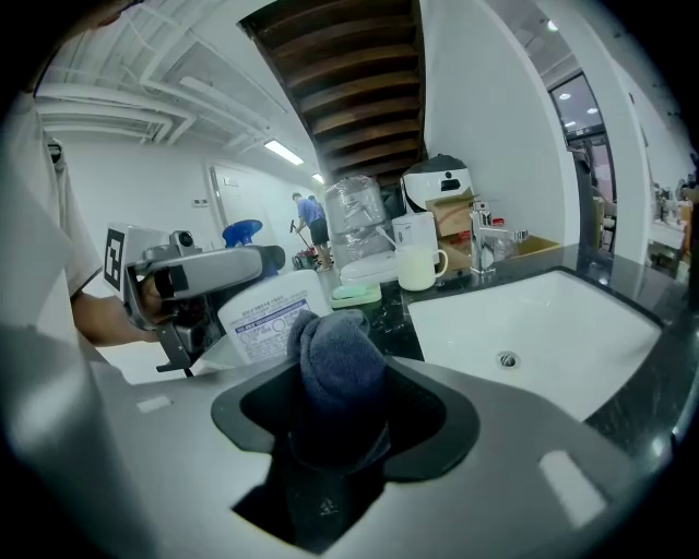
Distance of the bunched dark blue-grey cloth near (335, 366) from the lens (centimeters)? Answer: About 8.2 centimeters
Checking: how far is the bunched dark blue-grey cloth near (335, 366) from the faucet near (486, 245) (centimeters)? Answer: About 41.9 centimeters
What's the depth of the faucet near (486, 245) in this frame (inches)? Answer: About 12.3 inches
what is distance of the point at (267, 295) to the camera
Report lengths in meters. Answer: About 0.108 meters
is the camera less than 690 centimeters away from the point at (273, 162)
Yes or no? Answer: Yes
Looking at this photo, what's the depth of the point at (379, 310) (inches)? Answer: About 12.7 inches
